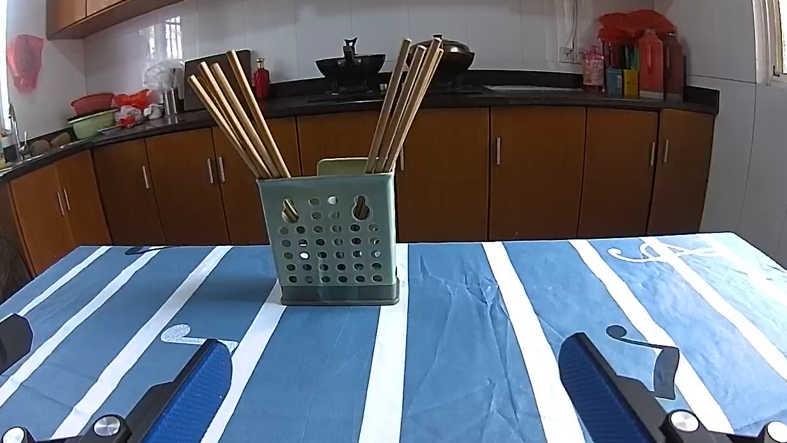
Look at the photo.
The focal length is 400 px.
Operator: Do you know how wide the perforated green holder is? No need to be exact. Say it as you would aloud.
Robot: One hundred thirty-one millimetres.
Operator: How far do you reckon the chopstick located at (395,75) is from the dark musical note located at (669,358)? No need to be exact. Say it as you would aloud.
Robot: Three hundred fifty-three millimetres.
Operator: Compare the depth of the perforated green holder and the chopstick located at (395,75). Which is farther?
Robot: The perforated green holder.
